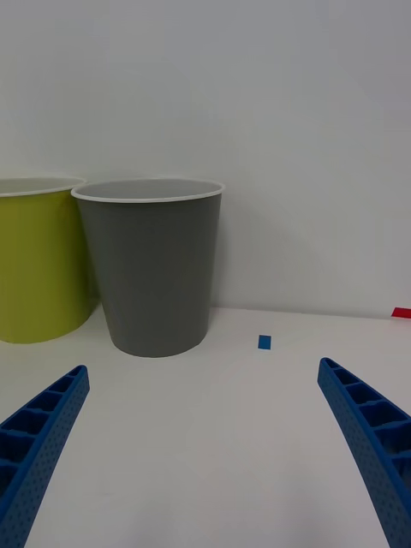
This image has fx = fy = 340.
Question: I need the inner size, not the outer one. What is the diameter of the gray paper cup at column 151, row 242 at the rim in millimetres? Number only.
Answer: 193

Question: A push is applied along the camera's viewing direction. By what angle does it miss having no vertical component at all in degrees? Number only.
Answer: 22

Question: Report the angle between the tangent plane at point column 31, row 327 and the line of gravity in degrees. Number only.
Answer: 5

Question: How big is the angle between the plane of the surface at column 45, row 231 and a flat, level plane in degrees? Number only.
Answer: 80

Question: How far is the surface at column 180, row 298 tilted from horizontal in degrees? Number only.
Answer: 85

